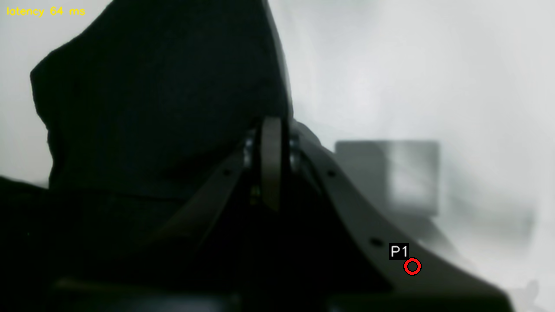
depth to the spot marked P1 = 5.1 cm
